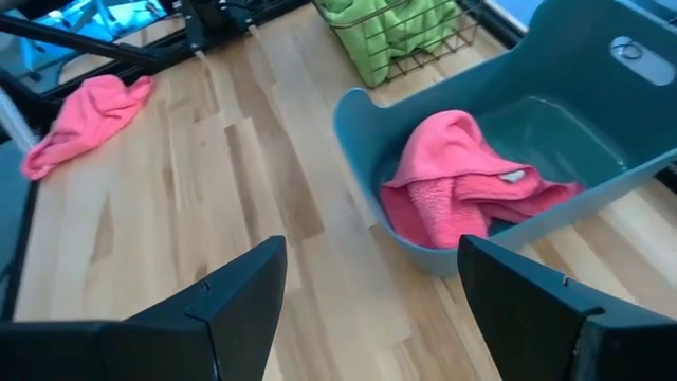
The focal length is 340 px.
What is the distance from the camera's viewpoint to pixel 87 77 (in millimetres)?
655

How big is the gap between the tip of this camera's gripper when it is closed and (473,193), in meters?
0.239

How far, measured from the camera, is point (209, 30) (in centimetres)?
62.5

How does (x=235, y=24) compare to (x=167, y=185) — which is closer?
(x=167, y=185)

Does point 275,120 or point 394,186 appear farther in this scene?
point 275,120

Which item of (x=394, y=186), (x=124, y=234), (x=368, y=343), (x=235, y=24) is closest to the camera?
(x=368, y=343)

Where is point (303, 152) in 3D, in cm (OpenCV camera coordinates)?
(-5.7, -5.0, 45.6)

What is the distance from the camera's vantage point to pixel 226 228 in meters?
0.423

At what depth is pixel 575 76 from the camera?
0.359m

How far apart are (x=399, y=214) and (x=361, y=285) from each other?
8.2 centimetres

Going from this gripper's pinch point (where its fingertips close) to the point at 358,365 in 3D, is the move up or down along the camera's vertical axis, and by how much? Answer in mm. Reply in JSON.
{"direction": "down", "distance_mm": 140}

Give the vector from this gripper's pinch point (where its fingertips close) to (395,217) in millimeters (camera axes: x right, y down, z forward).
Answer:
(41, 10, 251)

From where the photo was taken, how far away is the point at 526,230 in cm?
23.6

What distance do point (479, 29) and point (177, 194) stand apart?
0.489 meters

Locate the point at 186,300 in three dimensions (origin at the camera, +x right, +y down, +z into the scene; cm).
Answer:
(-3.1, 2.1, 6.6)

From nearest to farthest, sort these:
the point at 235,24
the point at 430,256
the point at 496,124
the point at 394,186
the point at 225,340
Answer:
the point at 225,340 → the point at 430,256 → the point at 394,186 → the point at 496,124 → the point at 235,24

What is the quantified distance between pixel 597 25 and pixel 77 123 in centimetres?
72.0

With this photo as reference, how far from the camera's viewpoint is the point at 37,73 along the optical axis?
0.660 metres

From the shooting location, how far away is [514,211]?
324mm

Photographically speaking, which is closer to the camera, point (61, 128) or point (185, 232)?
point (185, 232)

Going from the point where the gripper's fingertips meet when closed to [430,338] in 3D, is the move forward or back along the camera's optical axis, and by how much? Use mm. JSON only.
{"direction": "forward", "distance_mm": 200}

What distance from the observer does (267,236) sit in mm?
403

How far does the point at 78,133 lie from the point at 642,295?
29.77 inches

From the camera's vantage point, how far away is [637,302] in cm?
28.5

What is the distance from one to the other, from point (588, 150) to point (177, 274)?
18.82 inches

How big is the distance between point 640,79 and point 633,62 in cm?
1.8

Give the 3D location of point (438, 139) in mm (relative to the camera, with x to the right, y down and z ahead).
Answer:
(93, -52, 346)
